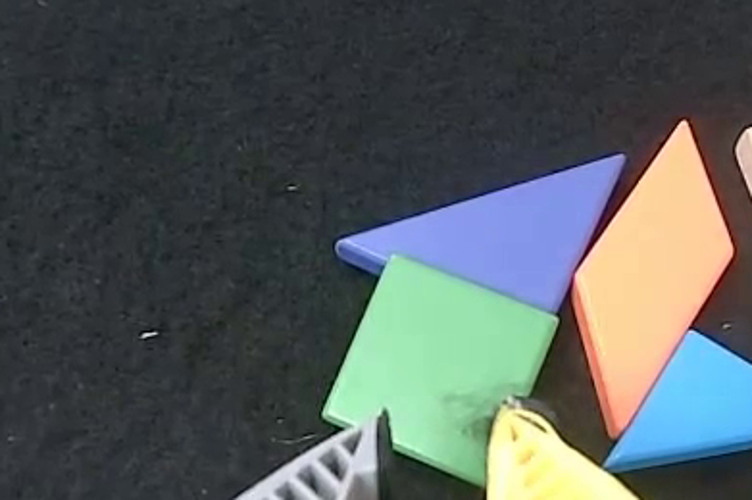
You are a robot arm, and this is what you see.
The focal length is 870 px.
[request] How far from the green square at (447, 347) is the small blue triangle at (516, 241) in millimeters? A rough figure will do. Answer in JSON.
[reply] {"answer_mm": 30}
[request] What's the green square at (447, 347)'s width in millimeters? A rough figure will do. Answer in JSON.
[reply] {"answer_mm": 30}
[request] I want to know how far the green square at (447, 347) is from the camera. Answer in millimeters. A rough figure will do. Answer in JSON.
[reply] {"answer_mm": 161}
